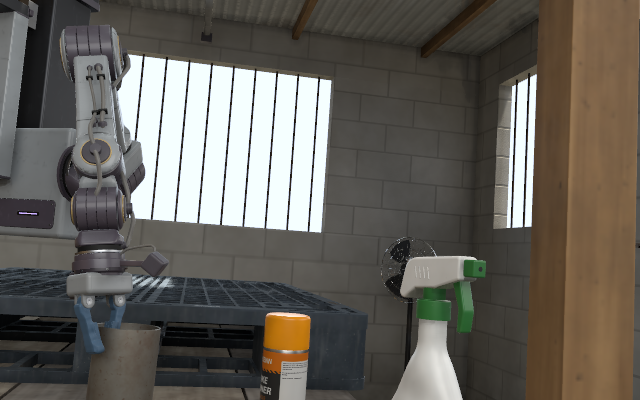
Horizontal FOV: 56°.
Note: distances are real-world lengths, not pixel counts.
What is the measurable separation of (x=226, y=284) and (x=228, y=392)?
0.940m

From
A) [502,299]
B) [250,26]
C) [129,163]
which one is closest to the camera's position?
[129,163]

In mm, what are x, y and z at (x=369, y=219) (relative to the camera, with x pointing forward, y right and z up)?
(4222, 346, -136)

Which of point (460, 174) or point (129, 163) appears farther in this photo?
point (460, 174)

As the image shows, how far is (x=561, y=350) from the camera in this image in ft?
1.468

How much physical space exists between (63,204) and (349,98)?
10.827 ft

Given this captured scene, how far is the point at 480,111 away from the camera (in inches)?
174.17

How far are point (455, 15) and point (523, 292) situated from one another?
69.56 inches

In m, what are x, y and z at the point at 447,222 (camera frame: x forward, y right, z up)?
(4.341, 0.916, -0.162)

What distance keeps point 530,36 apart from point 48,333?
3347 mm

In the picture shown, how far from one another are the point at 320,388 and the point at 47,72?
824 mm

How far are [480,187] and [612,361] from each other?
156.78 inches

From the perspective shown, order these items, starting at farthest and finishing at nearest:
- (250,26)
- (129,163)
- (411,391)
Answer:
(250,26) > (129,163) > (411,391)

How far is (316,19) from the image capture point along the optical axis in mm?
4019

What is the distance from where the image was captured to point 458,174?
4.388 metres

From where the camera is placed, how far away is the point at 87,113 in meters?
0.849

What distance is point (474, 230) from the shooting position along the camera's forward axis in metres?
4.355

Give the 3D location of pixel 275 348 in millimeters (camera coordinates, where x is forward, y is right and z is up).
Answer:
(830, -61, -204)

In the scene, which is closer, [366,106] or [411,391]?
[411,391]

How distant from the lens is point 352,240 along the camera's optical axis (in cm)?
418.5

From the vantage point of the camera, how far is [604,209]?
0.462m

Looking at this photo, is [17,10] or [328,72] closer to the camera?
[17,10]

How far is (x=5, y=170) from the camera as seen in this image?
44.52 inches
